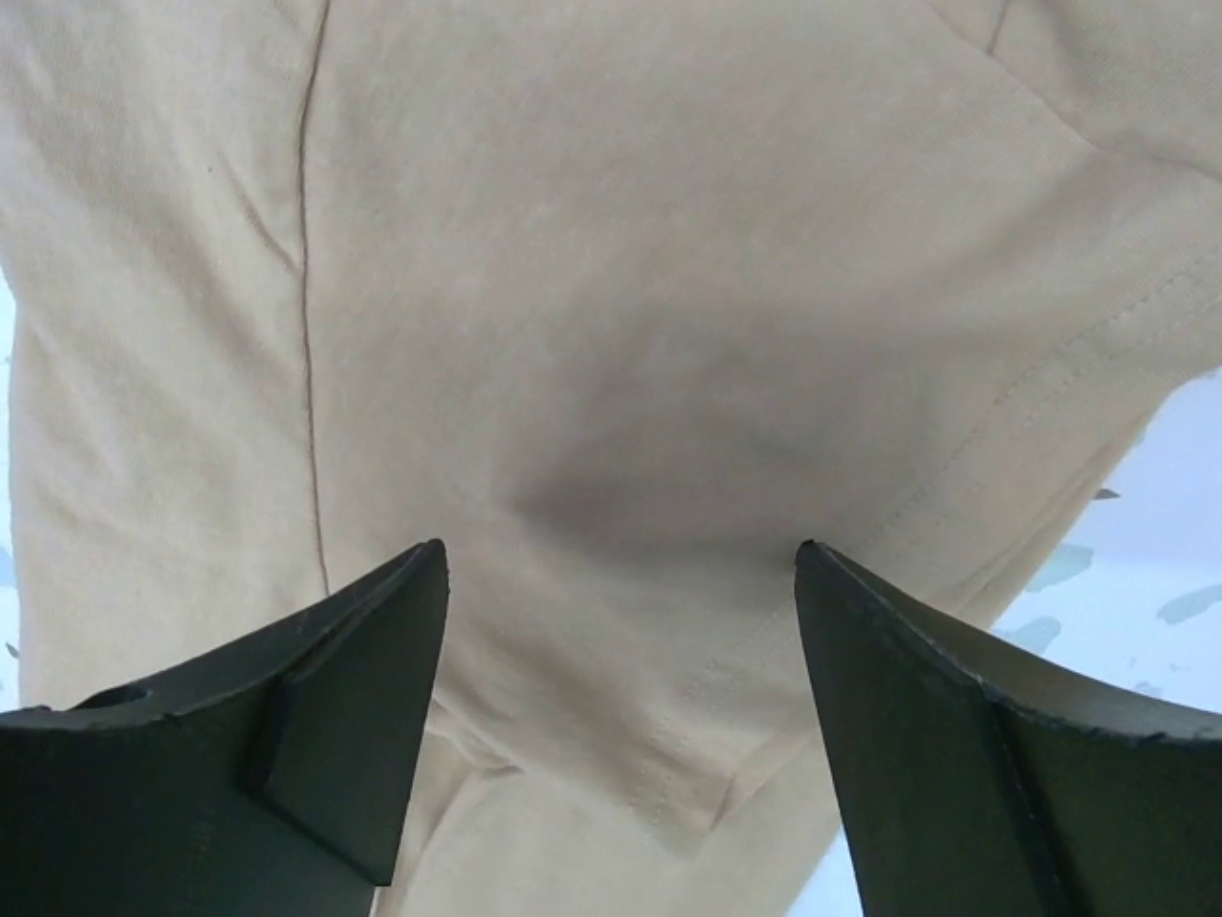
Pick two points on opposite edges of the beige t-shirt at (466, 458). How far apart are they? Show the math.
Real size ≈ 25.8 cm
Edges: (14, 458), (1117, 458)
Size in pixels = 1117 - 14 = 1103 px
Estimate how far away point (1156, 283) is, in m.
0.14
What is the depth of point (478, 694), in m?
0.19
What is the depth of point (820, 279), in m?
0.15
